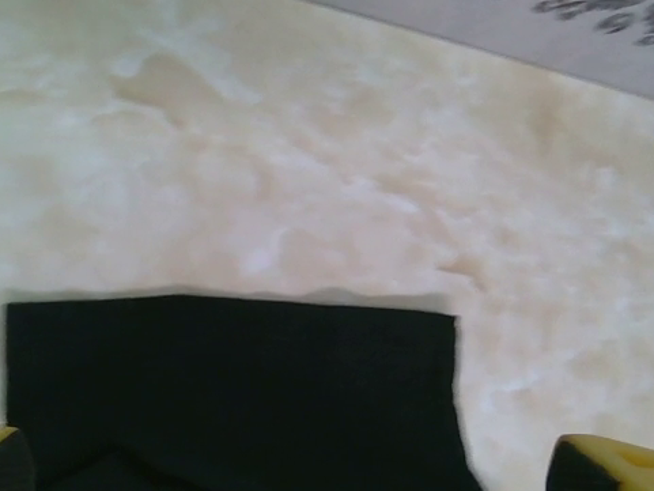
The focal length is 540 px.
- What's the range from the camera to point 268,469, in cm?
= 19.7
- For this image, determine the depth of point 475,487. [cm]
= 23.5
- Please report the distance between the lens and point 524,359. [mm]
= 258
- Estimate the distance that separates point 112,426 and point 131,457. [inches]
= 0.5
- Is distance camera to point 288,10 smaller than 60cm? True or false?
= True.
